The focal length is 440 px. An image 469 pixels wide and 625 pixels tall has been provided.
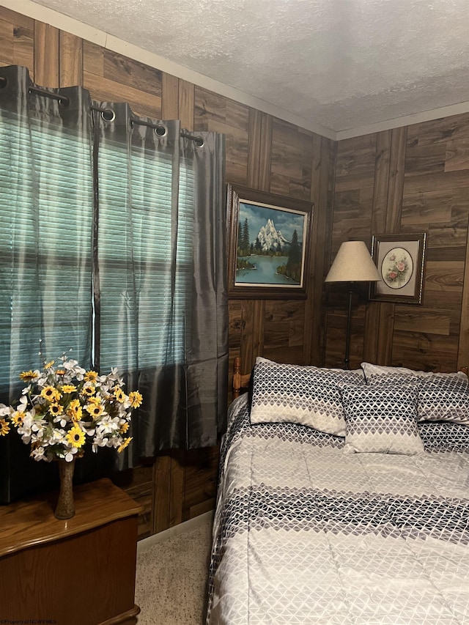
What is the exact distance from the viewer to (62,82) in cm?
203

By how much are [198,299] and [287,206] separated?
109 centimetres

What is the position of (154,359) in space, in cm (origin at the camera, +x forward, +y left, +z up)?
(235, 43, -25)

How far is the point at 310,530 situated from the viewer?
156 cm

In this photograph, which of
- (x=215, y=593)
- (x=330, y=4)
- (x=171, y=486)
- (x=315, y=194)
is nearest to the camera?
(x=215, y=593)

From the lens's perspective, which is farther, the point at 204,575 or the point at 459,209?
the point at 459,209

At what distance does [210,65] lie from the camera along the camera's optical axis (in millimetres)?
2426

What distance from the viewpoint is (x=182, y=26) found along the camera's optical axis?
2.04 m

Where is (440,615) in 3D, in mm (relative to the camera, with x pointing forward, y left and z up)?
(1195, -558, -821)

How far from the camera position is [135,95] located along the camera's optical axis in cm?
229

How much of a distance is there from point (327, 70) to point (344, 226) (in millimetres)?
1256

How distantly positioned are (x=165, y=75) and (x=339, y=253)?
60.3 inches

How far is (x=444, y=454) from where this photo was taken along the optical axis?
2238 mm

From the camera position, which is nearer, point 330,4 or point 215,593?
point 215,593

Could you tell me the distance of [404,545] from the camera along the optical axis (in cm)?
150

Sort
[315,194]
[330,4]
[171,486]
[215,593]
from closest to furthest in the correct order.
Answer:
[215,593] → [330,4] → [171,486] → [315,194]

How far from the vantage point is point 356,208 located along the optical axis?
337cm

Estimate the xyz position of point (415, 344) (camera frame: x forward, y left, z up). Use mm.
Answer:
(3064, -1253, -224)

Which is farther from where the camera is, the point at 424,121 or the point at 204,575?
the point at 424,121

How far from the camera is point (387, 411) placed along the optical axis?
2338mm

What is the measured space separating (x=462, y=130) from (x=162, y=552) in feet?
10.3

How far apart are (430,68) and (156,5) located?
1.47m

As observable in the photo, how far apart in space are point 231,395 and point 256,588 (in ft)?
5.57
